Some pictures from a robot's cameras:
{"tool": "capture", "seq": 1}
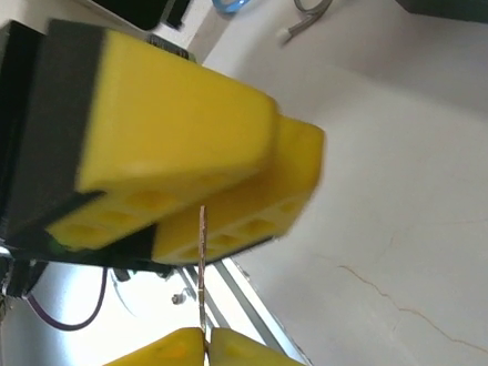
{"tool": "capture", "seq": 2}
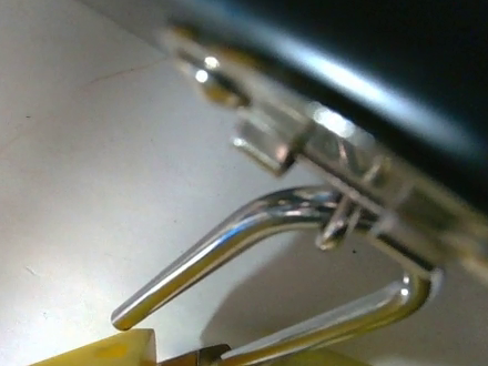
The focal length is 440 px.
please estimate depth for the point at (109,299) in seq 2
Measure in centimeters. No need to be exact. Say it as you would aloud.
eleven centimetres
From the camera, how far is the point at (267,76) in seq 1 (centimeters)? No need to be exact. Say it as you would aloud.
forty centimetres
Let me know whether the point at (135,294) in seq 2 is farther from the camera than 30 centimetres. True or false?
false
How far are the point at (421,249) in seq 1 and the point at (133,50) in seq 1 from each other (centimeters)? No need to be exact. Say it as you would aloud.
twenty-two centimetres
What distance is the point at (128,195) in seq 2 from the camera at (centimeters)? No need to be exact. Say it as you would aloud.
eleven centimetres
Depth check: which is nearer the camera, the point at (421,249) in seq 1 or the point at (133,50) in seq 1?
the point at (133,50) in seq 1
